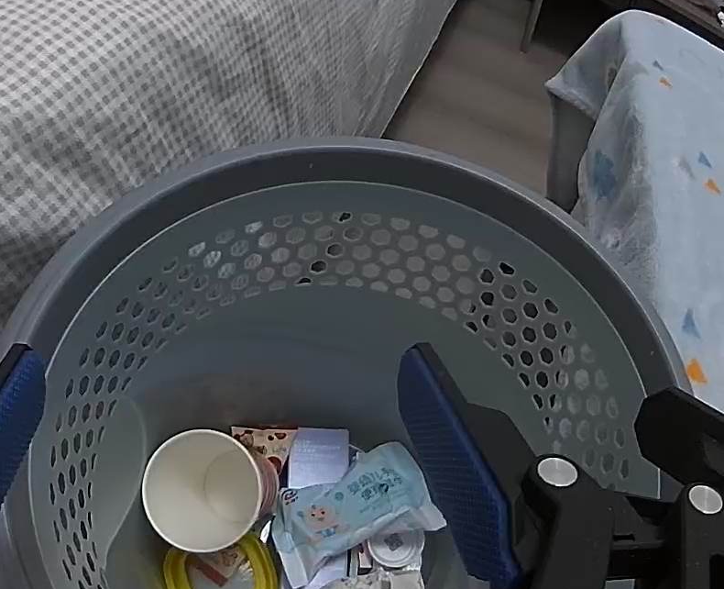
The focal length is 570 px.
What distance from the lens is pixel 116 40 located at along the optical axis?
20.8 centimetres

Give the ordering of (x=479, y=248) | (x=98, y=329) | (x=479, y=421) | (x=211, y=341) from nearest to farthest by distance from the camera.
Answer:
(x=479, y=421) < (x=98, y=329) < (x=479, y=248) < (x=211, y=341)

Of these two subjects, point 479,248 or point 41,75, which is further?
point 479,248

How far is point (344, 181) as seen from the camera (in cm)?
25.4

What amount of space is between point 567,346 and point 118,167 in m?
0.221

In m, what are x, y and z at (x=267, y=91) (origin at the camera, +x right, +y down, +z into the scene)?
(-0.055, -0.123, 0.323)

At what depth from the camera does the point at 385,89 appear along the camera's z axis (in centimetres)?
61.3

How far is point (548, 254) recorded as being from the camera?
25.1 centimetres

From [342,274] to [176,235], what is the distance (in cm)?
10.1

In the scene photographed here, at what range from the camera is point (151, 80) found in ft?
0.740

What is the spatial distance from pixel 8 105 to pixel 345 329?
22.1 cm

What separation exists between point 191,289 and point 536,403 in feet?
0.610

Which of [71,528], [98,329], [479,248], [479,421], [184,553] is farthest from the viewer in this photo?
[184,553]

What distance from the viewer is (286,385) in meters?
0.369

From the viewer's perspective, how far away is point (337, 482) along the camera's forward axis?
367 mm

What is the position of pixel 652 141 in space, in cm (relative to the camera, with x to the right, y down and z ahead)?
(21.7, -9.8, 36.0)

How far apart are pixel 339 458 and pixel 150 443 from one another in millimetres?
144

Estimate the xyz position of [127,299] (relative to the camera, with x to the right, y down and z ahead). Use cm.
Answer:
(-9.7, 0.3, 22.1)

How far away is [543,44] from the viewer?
4.286 ft

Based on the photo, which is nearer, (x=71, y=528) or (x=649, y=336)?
(x=71, y=528)

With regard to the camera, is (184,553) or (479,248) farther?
(184,553)

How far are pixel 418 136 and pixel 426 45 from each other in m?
0.178

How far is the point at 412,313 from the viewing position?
1.040 ft
